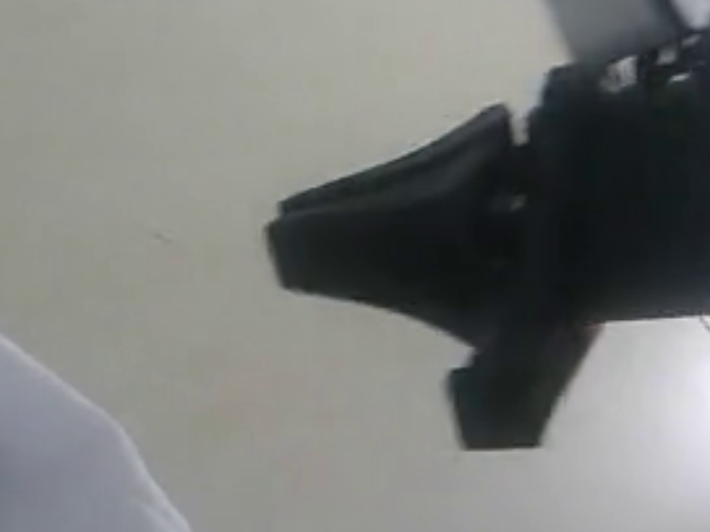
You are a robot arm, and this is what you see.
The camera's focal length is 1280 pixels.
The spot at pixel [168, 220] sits 68.3 centimetres from the camera.
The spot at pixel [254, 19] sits 87.7 centimetres from the camera.
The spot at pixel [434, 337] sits 73.1 centimetres from the camera.
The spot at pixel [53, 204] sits 64.7 centimetres from the camera.
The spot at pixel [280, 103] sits 82.1 centimetres from the camera.
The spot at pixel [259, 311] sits 66.9 centimetres from the camera.
